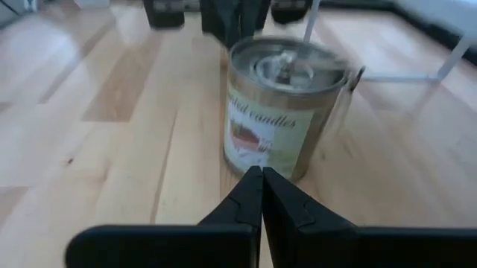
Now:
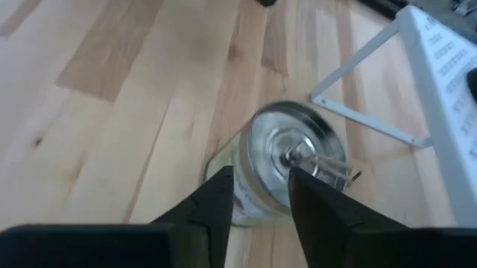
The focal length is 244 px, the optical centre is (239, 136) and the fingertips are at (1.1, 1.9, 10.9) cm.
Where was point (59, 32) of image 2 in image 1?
[81, 89]
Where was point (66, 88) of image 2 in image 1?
[90, 122]
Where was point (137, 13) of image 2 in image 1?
[139, 63]
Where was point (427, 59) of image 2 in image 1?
out of view
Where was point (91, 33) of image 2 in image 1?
[105, 84]
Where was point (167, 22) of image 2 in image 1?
[165, 62]
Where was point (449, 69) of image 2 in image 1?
out of view
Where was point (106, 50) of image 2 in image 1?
[118, 91]
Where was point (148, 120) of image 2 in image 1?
[161, 126]
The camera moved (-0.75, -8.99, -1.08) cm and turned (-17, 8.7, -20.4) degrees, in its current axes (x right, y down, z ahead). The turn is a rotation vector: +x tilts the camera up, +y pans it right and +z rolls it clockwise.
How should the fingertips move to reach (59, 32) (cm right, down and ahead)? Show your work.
In image 1: (81, 89)
Lens distortion: small
With the camera's turn undone = (81, 89) rotated by (17, -8.7, 20.4) degrees = (41, -84)
Parallax in y = -84 - 32 = -116 px
Pixels from centre = -84 - 136 = -220 px
Depth = (focal length × move down - pixels from centre × move ahead) / parallax = (244 × (-8.99) - (-220) × (-1.08)) / (-116) = (-2193.56 - 237.6) / (-116) = -2431.16 / (-116) = 21.0 cm
Right of the camera ≈ -15.8 cm
Down from the camera ≈ -9.1 cm
Offset = (right, down, depth) - fingertips = (-15.8, -9.1, 21.0) - (1.1, 1.9, 10.9) = (-16.9, -11.0, 10.1) cm
Between the fingers? no
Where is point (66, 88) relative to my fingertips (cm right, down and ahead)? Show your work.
In image 1: (90, 122)
Lens distortion: small
With the camera's turn undone = (90, 122) rotated by (17, -8.7, 20.4) degrees = (47, -32)
Parallax in y = -32 - 88 = -120 px
Pixels from centre = -32 - 136 = -168 px
Depth = (focal length × move down - pixels from centre × move ahead) / parallax = (244 × (-8.99) - (-168) × (-1.08)) / (-120) = (-2193.56 - 181.44) / (-120) = -2375 / (-120) = 19.8 cm
Right of the camera ≈ -14.2 cm
Down from the camera ≈ -3.9 cm
Offset = (right, down, depth) - fingertips = (-14.2, -3.9, 19.8) - (1.1, 1.9, 10.9) = (-15.3, -5.8, 8.9) cm
Between the fingers? no
